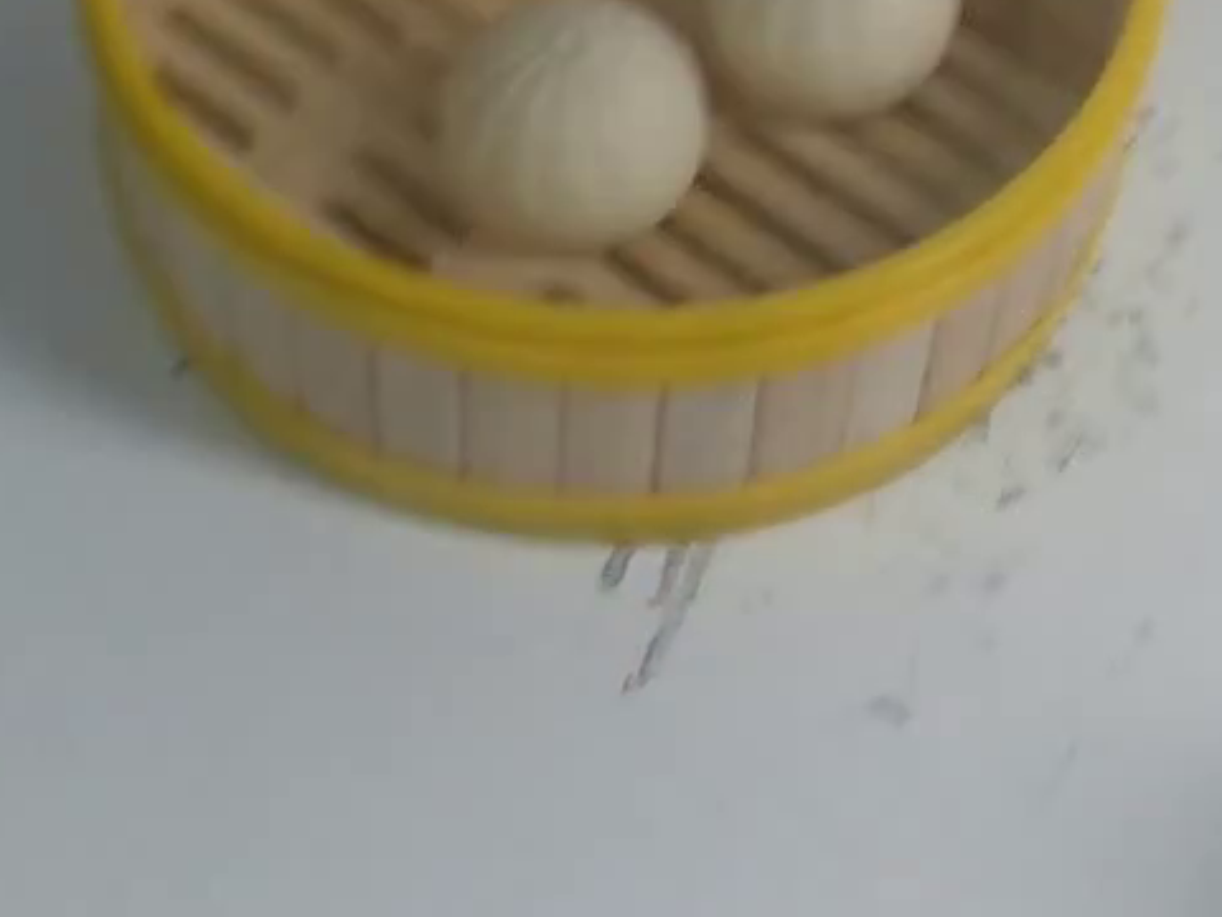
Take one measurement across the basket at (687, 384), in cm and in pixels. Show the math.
Actual size ≈ 20.4 cm
Edges: (92, 43), (1154, 43)
Size in pixels = 1154 − 92 = 1062 px
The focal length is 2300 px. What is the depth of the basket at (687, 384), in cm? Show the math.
Depth = focal length × actual size / size in pixels = 2300 × 20.4 / 1062 = 44.2 cm
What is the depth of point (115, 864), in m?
0.413
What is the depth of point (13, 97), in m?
0.540
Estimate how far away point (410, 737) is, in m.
0.428
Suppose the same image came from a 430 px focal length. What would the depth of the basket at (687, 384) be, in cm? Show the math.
Depth = focal length × actual size / size in pixels = 430 × 20.4 / 1062 = 8.3 cm
